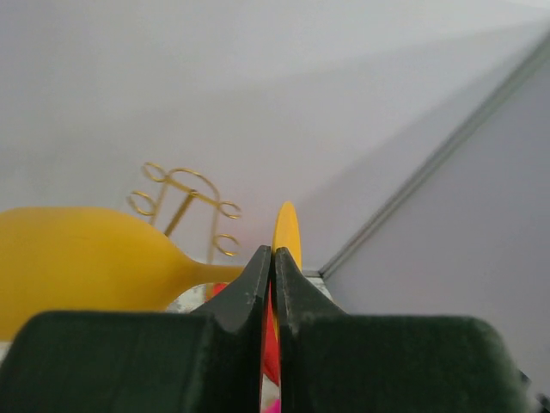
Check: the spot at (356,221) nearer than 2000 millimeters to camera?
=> Yes
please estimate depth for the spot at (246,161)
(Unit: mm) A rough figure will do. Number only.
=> 685
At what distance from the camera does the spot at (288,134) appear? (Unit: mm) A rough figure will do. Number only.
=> 681
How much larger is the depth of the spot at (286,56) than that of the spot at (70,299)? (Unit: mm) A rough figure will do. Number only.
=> 401
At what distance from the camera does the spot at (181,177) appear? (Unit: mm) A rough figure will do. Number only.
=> 649
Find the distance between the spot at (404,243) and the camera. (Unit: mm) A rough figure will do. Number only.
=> 985
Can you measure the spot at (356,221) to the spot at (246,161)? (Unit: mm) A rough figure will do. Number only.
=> 494
